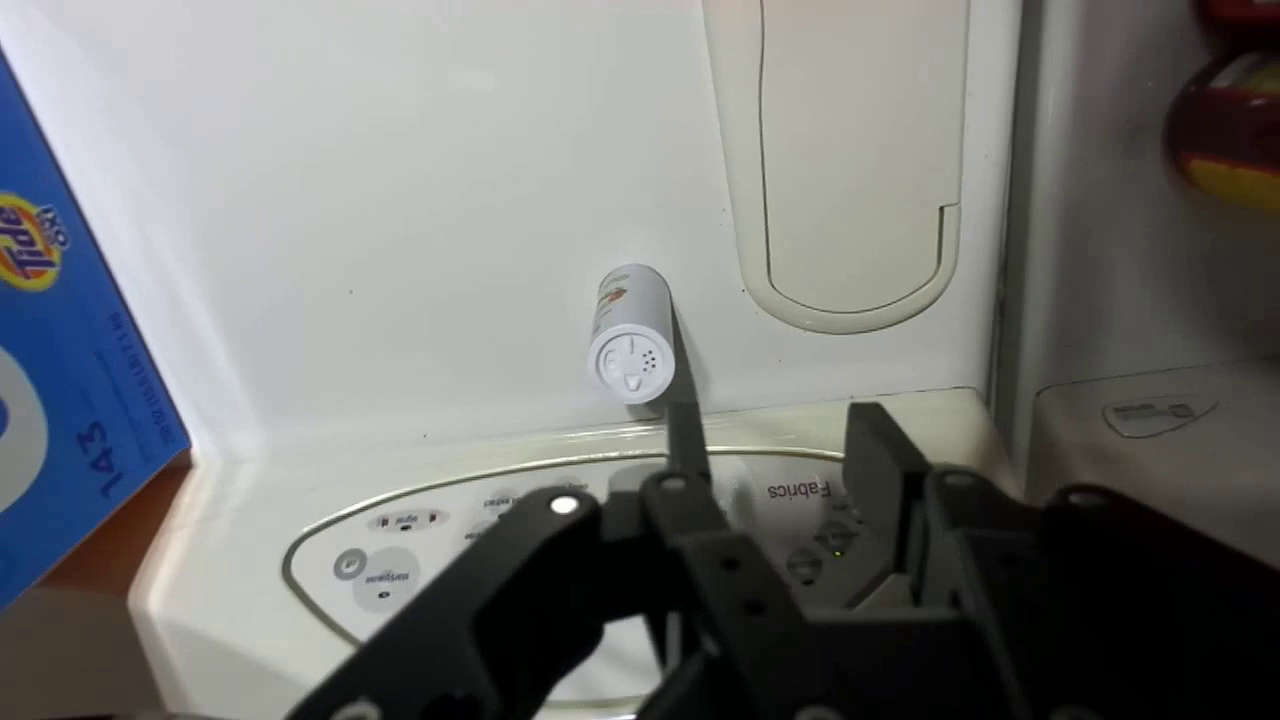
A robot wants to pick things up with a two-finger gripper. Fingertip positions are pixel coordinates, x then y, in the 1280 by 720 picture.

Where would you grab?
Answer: [[571, 330], [696, 348]]

